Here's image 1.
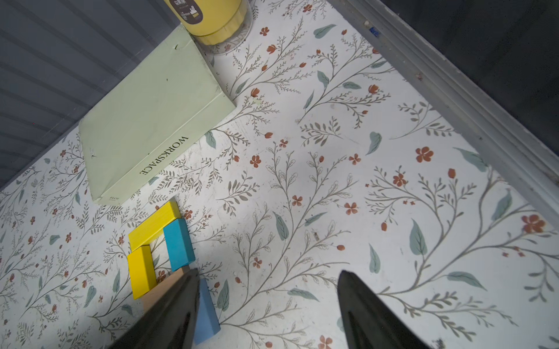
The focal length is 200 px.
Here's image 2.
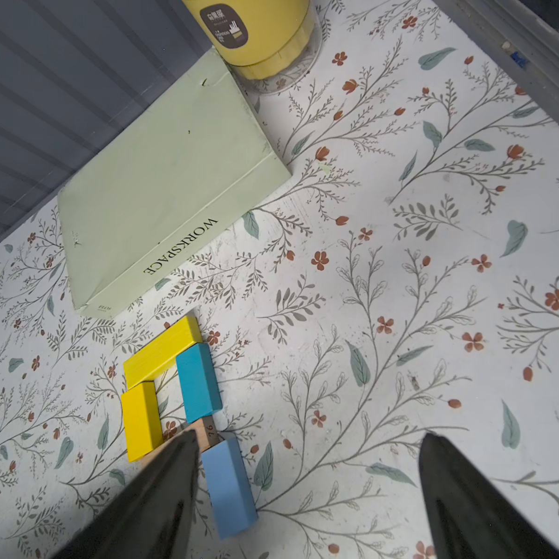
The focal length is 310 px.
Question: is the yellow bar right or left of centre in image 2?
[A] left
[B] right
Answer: A

